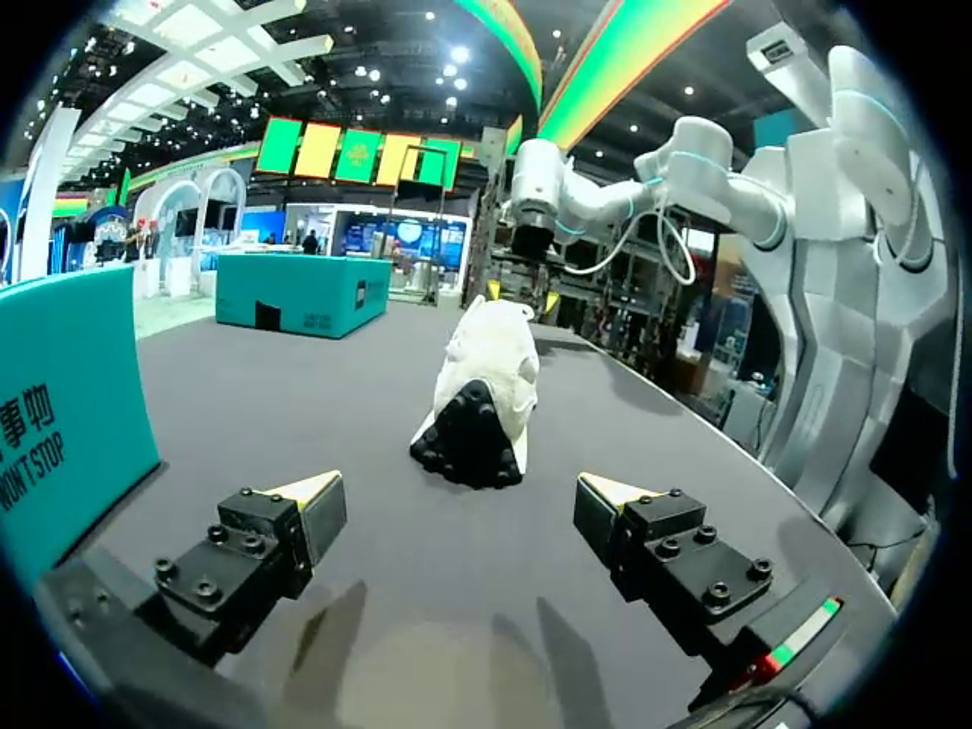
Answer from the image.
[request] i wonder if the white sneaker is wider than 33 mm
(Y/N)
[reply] Y
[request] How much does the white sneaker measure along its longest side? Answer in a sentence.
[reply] I'd say 135 mm.
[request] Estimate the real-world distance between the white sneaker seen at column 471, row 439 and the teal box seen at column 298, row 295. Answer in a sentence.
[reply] I get 445 mm.
